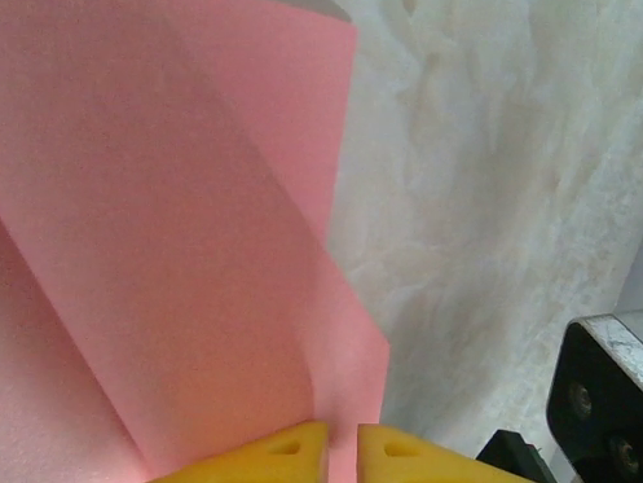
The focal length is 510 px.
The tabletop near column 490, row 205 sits 18.1 cm from the camera.
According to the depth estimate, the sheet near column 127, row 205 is 6.8 cm from the camera.
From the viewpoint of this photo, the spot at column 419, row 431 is 20.2 cm away.
